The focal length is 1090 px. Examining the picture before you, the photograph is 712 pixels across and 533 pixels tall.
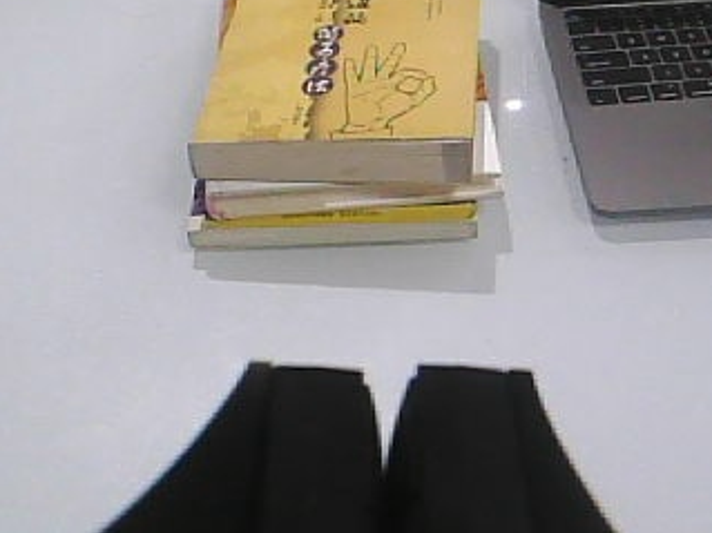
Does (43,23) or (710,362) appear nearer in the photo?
(710,362)

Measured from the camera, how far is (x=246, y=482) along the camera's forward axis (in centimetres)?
9.2

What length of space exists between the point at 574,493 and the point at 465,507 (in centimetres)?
1.0

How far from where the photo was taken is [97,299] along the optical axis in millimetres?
568

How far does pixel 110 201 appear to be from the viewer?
0.622 m

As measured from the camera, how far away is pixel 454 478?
9.4cm

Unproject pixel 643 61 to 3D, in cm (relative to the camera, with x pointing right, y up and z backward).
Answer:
(17.8, 12.7, -66.4)

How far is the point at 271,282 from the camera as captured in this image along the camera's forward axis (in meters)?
0.568

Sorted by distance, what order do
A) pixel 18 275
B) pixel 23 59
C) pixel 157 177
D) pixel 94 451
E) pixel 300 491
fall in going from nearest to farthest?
1. pixel 300 491
2. pixel 94 451
3. pixel 18 275
4. pixel 157 177
5. pixel 23 59

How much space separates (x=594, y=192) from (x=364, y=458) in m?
0.506

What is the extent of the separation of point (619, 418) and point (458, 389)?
1.320 ft

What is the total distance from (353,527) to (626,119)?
570 mm

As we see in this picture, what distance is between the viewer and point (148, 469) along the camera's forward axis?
49.3 centimetres

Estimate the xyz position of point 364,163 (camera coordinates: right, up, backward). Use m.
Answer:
(0.005, 0.052, -0.552)

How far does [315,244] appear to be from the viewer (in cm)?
58.4

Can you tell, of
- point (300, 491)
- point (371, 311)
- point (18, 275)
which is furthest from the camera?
point (18, 275)

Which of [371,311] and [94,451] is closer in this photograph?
[94,451]

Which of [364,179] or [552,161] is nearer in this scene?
[364,179]

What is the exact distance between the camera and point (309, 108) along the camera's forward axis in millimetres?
565

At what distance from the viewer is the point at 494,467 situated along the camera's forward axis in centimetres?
9.6

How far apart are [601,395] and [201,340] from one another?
194mm

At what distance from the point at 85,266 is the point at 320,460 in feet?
1.665

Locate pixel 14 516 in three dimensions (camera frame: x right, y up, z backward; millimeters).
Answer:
(-145, -106, -481)
